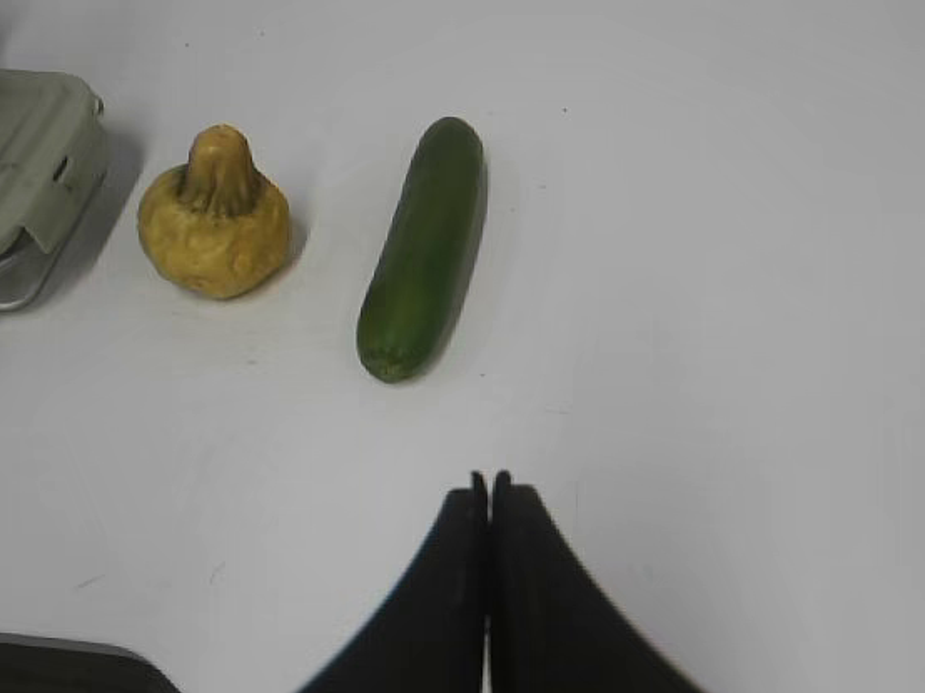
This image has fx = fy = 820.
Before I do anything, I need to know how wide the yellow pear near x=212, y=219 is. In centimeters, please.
The yellow pear near x=212, y=219: about 6.8 centimeters.
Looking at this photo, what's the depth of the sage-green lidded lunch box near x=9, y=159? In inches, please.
Close to 15.8 inches.
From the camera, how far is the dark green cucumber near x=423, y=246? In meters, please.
I'd estimate 0.398 meters.
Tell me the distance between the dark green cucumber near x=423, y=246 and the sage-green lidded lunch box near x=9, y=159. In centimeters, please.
It comes to 20.6 centimeters.
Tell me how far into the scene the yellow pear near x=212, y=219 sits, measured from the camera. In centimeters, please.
It's about 38.9 centimeters away.
